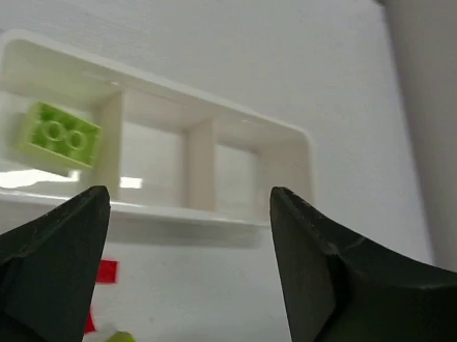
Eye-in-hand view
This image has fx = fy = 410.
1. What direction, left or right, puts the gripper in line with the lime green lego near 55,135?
left
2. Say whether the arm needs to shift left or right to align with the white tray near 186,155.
left
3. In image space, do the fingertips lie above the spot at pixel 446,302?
yes
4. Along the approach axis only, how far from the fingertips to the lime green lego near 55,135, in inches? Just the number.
3.7
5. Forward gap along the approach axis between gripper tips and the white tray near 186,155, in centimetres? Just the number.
14.2
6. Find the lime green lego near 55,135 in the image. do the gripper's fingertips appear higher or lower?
lower
